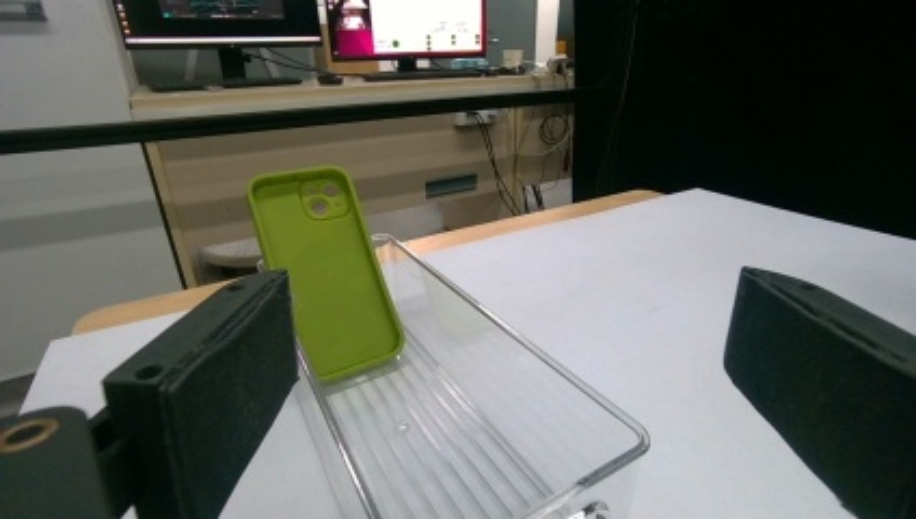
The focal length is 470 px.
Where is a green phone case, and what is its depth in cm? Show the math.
Position in the image: (310, 223)
Edge pixels: (291, 172), (359, 370)
Apparent size = √((359 - 291)² + (370 - 172)²) = 209 px
Physical size ≈ 15.3 cm
Depth = focal length × physical size / apparent size = 470 × 15.3 / 209 = 34.4 cm
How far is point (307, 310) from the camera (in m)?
0.32
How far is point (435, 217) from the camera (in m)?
2.48
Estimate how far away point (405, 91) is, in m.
1.48
